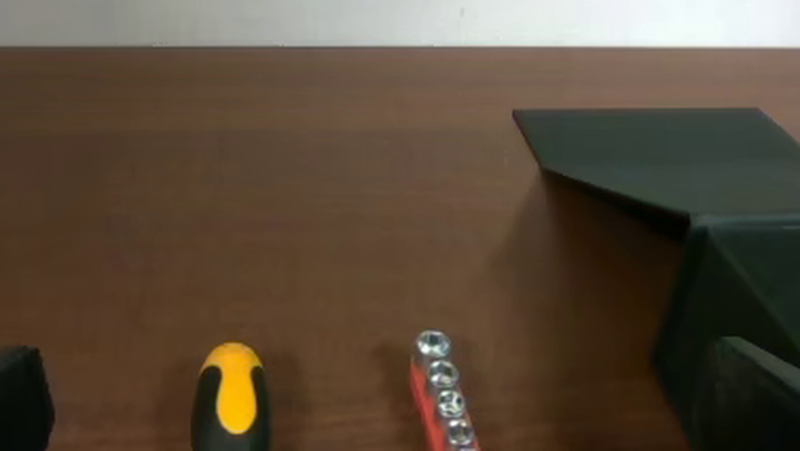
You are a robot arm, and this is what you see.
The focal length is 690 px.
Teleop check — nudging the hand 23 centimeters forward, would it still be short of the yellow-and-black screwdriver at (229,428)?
No
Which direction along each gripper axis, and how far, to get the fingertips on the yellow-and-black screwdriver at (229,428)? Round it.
Left by 6 centimeters, down by 14 centimeters, forward by 11 centimeters
